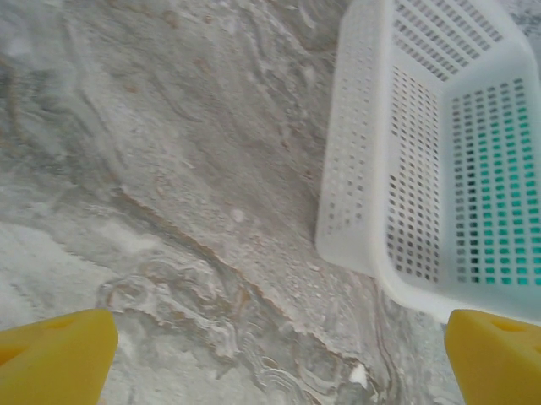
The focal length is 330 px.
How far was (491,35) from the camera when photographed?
1.275ft

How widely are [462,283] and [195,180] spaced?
30.8cm

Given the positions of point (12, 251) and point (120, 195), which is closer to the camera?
point (12, 251)

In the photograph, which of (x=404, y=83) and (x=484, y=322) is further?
(x=404, y=83)

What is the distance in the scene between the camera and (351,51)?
1.004 ft

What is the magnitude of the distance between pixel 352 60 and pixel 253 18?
102 mm

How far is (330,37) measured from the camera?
0.365 meters

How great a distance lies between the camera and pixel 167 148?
0.792 ft

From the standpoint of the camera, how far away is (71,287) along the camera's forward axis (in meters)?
0.192

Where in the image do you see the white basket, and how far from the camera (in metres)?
(363, 169), 0.218 metres

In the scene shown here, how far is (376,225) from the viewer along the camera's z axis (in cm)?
18.8

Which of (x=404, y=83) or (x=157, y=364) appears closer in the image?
(x=157, y=364)

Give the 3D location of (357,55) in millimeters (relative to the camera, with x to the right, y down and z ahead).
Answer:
(72, -128, 286)

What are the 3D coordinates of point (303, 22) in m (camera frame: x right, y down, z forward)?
(0.030, -0.190, 0.347)

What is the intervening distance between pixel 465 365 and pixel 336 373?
220 millimetres

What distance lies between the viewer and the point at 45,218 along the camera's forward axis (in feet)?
0.632

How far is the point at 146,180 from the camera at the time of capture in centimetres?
22.8

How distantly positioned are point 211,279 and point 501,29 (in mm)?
428
